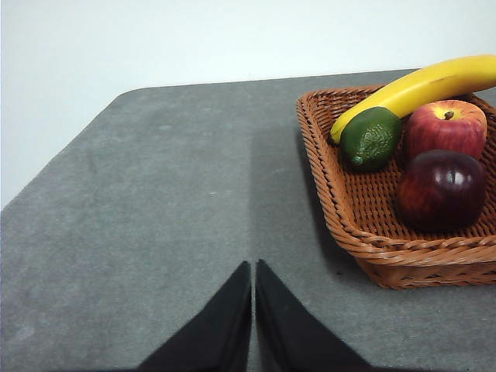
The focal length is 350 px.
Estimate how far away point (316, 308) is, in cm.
24.5
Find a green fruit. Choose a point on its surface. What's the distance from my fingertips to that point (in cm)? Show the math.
Where the fingertips would meet: pixel (256, 270), depth ≈ 12.3 cm
Green fruit: pixel (370, 136), depth ≈ 33.9 cm
Ahead = object depth − fingertip depth = 33.9 − 12.3 = 21.6 cm
Right of the fingertips ≈ 11.1 cm
Down from the fingertips ≈ -7.8 cm
Straight-line distance = √(ahead² + right² + down²) = √(21.6² + 11.1² + (-7.8)²) = 25.5 cm
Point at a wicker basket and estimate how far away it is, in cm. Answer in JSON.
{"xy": [398, 256], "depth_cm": 20.4}
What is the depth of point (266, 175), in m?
0.40
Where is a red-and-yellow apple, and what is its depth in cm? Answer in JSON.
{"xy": [450, 124], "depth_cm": 30.6}
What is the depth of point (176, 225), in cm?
33.2
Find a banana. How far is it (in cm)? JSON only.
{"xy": [462, 75], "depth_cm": 36.5}
